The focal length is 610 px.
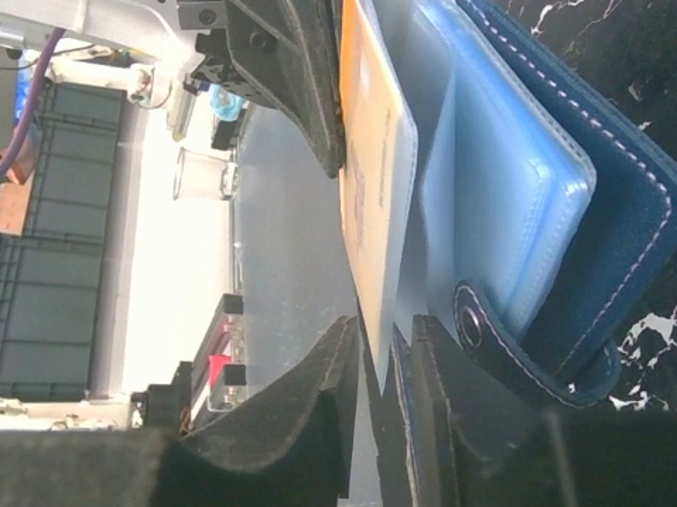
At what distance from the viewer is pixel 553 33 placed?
11.93 inches

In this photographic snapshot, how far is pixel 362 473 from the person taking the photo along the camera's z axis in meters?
0.46

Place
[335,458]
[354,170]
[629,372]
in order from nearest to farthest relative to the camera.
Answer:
1. [335,458]
2. [354,170]
3. [629,372]

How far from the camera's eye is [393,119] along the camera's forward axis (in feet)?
0.37

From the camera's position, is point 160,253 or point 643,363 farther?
point 160,253

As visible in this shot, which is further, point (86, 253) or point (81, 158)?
point (81, 158)

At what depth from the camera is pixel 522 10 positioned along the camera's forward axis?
12.98 inches

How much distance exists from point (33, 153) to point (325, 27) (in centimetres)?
278.2

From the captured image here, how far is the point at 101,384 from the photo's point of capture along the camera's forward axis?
2.23 metres

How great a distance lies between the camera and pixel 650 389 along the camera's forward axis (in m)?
0.23

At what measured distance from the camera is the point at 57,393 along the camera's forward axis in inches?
85.97

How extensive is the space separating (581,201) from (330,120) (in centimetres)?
9.0

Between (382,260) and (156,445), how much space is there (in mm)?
106

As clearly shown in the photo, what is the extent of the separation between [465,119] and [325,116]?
58mm

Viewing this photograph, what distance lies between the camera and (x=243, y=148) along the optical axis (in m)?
1.01

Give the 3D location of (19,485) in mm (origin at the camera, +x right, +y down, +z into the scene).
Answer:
(-16, 12, 33)

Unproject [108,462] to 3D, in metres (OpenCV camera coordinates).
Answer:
(-0.012, 0.011, 0.033)
